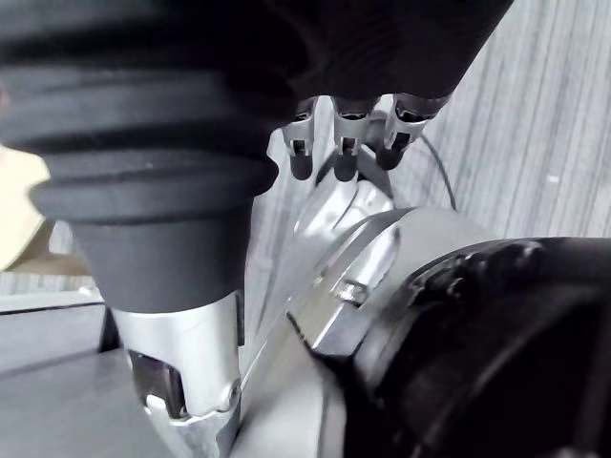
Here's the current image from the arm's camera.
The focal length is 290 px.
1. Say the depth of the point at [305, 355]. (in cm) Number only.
11.4
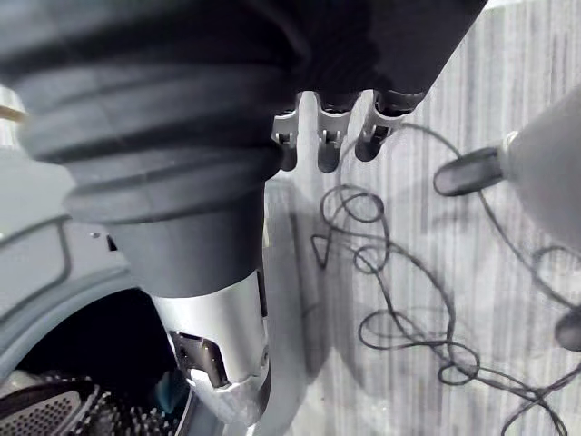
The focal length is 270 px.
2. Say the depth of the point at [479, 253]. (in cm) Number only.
51.2
